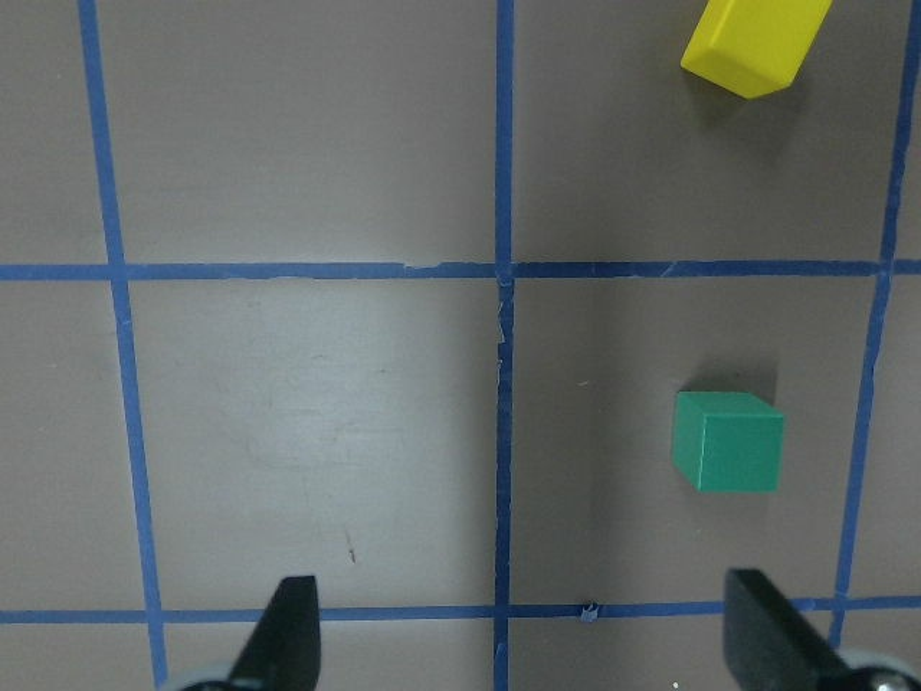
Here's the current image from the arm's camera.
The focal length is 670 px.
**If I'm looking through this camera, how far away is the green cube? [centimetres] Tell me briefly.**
That's 39.2 cm.

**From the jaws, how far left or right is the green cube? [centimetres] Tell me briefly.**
Maybe 14.0 cm right.

